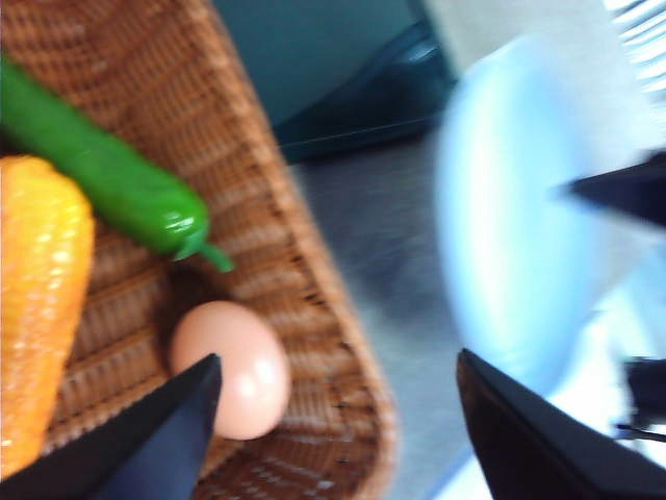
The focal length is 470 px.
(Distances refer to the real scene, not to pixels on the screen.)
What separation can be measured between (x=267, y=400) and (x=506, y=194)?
0.708 feet

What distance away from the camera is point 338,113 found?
0.324 metres

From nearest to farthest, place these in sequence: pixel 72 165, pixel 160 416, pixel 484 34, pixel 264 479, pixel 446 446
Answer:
pixel 160 416, pixel 72 165, pixel 264 479, pixel 446 446, pixel 484 34

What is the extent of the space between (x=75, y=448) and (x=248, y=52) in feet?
0.852

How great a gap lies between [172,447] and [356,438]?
13.0 cm

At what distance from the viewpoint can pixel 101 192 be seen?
0.183 m

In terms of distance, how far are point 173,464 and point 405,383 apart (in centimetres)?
22.6

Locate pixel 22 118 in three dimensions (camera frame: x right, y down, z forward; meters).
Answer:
(-0.122, -0.049, 0.178)

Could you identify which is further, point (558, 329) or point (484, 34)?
point (484, 34)

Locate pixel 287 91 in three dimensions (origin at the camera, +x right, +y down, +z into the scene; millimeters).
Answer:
(-37, -100, 301)

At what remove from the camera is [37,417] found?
149mm

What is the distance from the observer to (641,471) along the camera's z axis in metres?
0.072

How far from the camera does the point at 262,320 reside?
220 millimetres

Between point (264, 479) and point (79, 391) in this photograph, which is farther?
point (264, 479)

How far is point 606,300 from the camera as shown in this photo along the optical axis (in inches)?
19.56

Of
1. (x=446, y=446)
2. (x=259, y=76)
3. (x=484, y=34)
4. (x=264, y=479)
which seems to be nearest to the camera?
(x=264, y=479)

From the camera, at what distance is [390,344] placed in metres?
0.306

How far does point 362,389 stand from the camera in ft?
0.693

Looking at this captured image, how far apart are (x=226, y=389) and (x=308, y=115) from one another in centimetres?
18.7

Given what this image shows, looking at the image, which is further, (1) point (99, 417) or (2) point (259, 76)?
(2) point (259, 76)

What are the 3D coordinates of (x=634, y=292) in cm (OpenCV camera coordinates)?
(32.8, 4.9, 54.2)

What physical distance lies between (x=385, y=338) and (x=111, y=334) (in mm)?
163

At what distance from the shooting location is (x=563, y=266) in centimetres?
35.5
